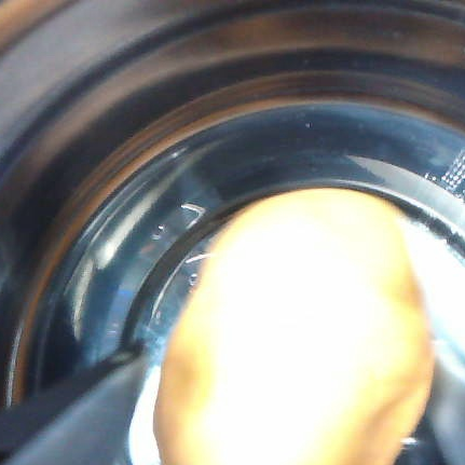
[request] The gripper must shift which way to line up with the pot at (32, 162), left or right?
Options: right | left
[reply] left
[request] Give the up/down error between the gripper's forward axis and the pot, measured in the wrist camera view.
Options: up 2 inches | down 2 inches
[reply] up 2 inches
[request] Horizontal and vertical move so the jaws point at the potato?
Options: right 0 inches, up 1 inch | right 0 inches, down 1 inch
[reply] right 0 inches, up 1 inch
